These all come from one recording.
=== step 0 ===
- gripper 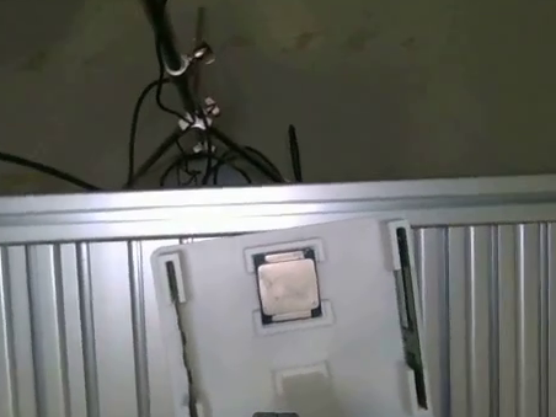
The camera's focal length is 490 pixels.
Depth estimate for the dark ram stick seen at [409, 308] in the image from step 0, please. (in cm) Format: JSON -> {"result_cm": 36}
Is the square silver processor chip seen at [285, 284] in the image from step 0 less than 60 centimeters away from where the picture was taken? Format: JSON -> {"result": true}
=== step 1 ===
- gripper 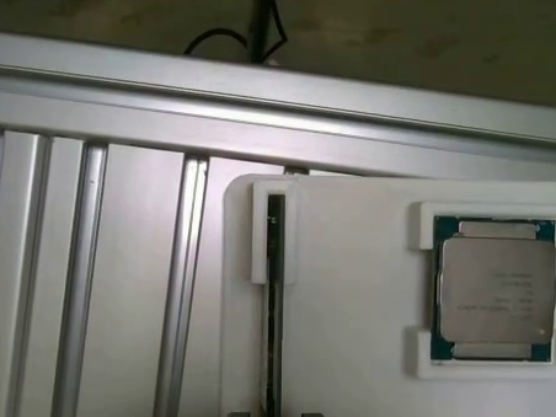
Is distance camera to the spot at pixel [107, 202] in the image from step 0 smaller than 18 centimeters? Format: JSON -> {"result": false}
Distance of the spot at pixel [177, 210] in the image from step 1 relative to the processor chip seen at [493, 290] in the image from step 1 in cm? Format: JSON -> {"result_cm": 12}
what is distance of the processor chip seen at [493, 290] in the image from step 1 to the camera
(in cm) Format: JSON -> {"result_cm": 18}
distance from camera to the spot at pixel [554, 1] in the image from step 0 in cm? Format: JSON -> {"result_cm": 136}
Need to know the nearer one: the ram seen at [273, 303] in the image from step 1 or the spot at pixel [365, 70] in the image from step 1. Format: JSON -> {"result": "ram seen at [273, 303] in the image from step 1"}
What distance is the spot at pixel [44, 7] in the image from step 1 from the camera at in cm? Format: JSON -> {"result_cm": 105}
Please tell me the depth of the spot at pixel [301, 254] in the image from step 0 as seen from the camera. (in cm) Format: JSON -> {"result_cm": 35}
